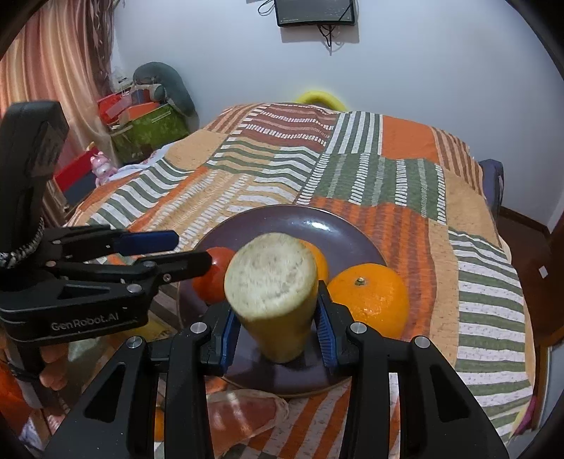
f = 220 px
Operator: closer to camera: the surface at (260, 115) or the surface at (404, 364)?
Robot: the surface at (404, 364)
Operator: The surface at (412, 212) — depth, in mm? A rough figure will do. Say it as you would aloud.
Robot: two hundred thirty-eight millimetres
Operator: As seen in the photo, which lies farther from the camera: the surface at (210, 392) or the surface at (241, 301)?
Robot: the surface at (210, 392)
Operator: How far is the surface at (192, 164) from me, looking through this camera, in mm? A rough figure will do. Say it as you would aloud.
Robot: three hundred seventy-nine millimetres
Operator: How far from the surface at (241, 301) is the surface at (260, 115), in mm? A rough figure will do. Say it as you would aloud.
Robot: four hundred seventy millimetres
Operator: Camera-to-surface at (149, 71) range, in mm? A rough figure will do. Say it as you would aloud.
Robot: one thousand four millimetres
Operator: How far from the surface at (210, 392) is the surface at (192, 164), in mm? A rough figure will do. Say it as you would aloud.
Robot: three hundred seventy-one millimetres
